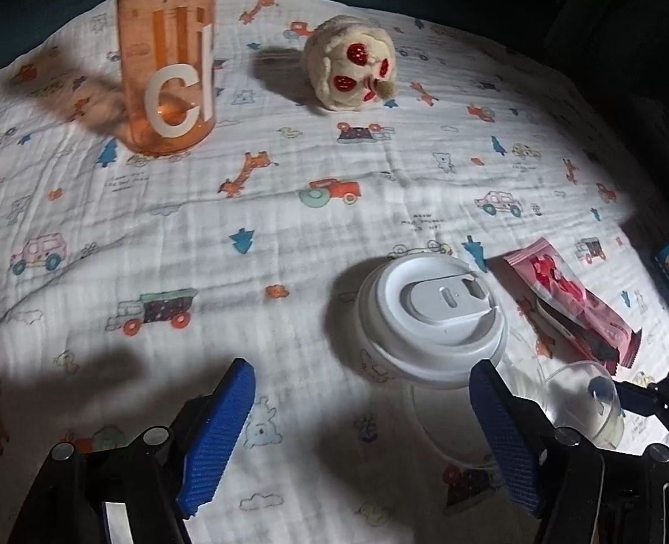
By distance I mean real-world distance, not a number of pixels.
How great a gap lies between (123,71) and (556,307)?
345 millimetres

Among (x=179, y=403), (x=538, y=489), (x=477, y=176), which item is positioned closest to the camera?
(x=538, y=489)

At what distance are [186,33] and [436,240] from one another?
226mm

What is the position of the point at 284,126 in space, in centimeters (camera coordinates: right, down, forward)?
(-4.4, -12.3, 28.2)

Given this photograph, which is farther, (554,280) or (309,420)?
(554,280)

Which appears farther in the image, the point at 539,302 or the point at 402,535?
the point at 539,302

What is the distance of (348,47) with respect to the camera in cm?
25.1

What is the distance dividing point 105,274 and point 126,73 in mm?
133

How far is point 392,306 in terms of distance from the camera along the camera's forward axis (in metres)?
0.189

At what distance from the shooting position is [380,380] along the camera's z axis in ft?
0.622

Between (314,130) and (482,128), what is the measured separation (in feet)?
0.652

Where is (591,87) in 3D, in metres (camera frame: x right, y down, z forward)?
(0.549, -0.407, 0.540)

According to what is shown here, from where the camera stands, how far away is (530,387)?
20.2cm

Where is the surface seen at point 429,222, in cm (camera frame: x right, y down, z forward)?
(7.0, -3.7, 25.6)

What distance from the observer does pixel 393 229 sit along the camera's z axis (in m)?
0.245

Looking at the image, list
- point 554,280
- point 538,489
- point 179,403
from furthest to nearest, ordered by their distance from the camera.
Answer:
1. point 554,280
2. point 179,403
3. point 538,489

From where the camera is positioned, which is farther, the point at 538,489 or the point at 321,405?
the point at 321,405

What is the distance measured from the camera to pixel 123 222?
207 mm

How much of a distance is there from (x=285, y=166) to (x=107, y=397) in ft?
0.653

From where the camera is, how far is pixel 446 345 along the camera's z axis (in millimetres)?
171

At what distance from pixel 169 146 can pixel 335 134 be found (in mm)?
139

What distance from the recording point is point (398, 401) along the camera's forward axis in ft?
0.607

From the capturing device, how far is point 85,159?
22.6cm
